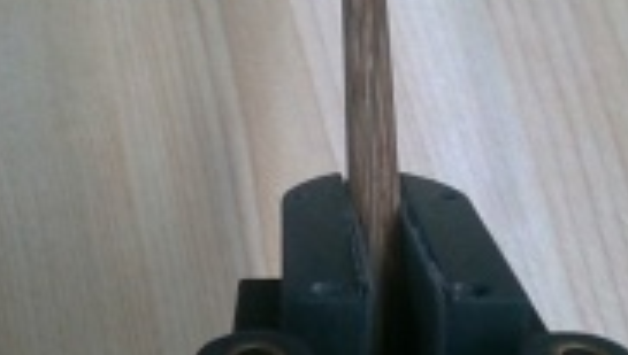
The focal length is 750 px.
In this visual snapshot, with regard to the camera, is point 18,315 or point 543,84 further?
point 543,84

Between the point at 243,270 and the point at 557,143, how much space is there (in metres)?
0.082

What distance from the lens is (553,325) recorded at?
173 mm

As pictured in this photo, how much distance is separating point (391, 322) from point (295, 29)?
109 millimetres

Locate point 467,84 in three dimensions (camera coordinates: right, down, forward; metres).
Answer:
(0.038, -0.023, 0.186)

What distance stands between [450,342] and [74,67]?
5.15 inches

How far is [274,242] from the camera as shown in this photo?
6.77 inches

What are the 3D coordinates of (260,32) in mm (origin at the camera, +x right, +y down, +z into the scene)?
(-13, -35, 184)

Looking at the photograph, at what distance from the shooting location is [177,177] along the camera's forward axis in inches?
6.83

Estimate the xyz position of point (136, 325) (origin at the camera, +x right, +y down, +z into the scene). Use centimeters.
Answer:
(-3.9, 3.3, 16.4)

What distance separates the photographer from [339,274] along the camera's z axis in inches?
3.24

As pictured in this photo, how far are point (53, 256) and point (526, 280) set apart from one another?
10.8 cm

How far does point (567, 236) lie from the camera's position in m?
0.178

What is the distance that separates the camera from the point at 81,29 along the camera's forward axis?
0.180m

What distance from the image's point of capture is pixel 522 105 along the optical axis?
18.6cm

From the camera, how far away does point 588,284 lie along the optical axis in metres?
0.176

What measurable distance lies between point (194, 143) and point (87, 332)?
4.9cm

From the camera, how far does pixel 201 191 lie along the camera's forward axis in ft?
0.568

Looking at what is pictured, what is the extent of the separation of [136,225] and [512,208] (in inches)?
3.46

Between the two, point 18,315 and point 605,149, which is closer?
point 18,315
